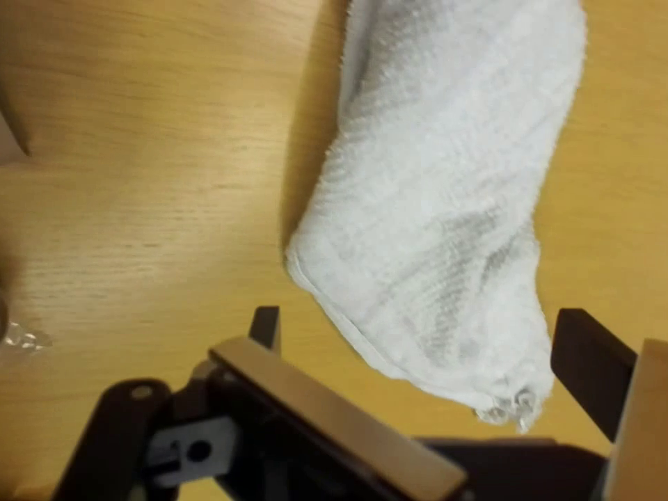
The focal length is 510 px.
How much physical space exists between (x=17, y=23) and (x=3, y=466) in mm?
240

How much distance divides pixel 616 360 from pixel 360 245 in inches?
5.70

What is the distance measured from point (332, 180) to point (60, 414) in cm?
19.9

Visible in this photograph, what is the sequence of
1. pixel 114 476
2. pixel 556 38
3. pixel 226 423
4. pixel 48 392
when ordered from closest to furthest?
pixel 114 476, pixel 226 423, pixel 556 38, pixel 48 392

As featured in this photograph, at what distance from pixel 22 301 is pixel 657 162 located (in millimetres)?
378

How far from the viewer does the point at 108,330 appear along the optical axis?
263 mm

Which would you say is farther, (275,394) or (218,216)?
(218,216)

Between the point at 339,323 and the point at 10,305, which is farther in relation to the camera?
the point at 339,323

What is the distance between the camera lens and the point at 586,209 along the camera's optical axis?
33.6 centimetres

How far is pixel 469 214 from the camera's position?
0.267m

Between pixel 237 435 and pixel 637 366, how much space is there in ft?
0.293

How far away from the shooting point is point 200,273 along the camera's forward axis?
10.47 inches

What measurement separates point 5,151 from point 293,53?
0.401 feet

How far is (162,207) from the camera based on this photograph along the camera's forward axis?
241 millimetres

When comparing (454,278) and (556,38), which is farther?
(454,278)

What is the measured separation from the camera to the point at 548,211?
1.071 feet

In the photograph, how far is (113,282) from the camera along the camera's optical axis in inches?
9.90

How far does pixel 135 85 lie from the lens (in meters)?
0.210

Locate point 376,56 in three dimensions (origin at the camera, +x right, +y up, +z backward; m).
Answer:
(0.018, 0.084, -0.222)

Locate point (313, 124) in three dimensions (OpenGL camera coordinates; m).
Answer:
(-0.010, 0.060, -0.246)

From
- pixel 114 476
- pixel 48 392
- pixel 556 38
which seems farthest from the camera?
pixel 48 392

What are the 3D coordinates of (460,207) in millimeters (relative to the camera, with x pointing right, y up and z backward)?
(65, 22, -263)

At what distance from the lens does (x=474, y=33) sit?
0.218 m
